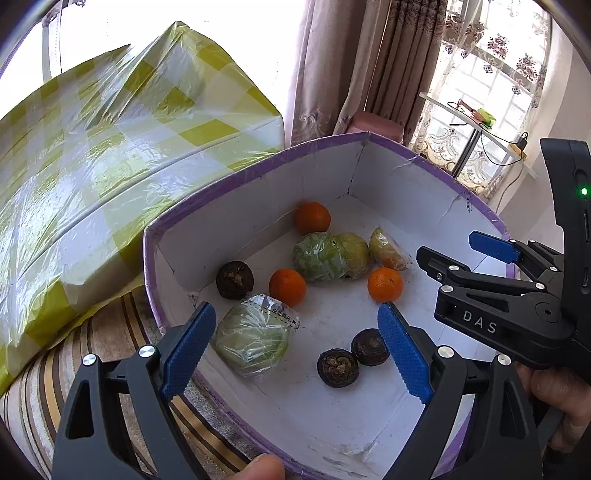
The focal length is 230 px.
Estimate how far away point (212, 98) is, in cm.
24.9
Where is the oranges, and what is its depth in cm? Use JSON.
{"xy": [287, 287], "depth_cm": 21.0}
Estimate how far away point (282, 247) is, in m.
0.28
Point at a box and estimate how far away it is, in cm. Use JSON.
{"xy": [259, 207], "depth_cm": 22.4}
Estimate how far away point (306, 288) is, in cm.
24.5
